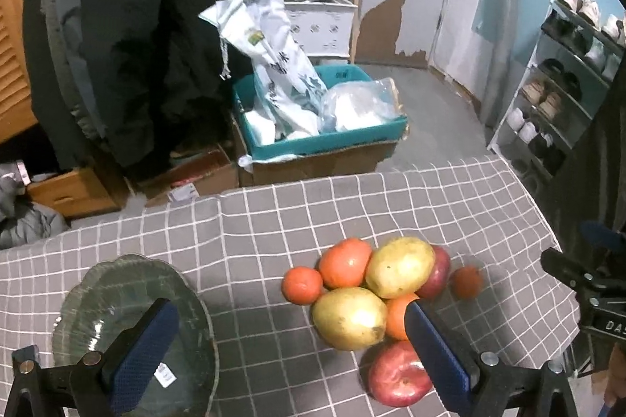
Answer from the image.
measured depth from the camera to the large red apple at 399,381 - 21 centimeters
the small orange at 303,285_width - 4 centimeters
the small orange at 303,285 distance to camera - 29 centimeters
